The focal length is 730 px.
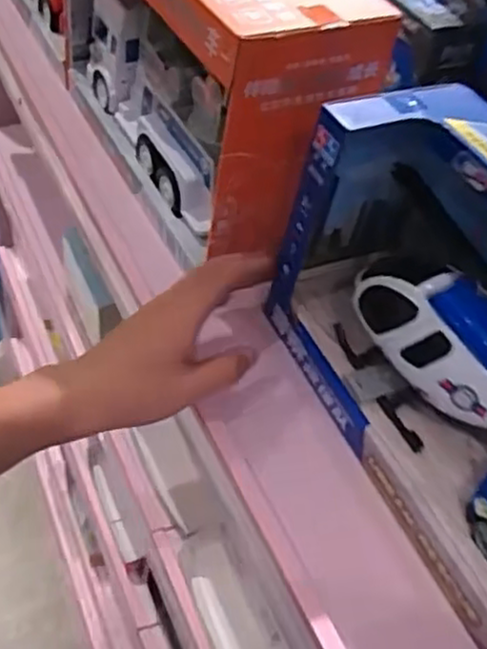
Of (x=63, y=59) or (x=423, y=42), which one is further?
(x=63, y=59)

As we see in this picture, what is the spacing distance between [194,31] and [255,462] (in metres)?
0.298

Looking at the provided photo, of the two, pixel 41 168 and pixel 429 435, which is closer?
pixel 429 435

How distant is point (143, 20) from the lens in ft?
2.044

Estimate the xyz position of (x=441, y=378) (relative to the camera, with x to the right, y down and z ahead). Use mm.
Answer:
(119, 32, 453)

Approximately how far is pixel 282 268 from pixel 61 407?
18.8cm

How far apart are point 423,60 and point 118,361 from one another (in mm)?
335

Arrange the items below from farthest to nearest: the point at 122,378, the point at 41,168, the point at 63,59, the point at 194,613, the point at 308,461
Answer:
the point at 41,168 → the point at 63,59 → the point at 194,613 → the point at 308,461 → the point at 122,378

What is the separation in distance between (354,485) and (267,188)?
0.226m

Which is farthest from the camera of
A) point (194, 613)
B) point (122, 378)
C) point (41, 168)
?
point (41, 168)

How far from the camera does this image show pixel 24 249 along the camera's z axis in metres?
1.323

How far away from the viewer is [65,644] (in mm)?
1543

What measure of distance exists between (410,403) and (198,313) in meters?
0.155

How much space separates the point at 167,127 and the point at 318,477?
317mm

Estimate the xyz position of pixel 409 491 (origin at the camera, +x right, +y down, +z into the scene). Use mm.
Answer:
(102, 103, 468)

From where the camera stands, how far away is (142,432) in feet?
2.607

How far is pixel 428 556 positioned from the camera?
464 mm

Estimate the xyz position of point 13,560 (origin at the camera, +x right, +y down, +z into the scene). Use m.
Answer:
(-0.522, 0.535, 1.649)

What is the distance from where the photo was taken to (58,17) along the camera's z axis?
76.3cm

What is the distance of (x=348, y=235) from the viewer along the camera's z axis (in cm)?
55.7

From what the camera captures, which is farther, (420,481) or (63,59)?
(63,59)

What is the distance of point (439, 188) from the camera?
509 mm

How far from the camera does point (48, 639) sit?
61.12 inches
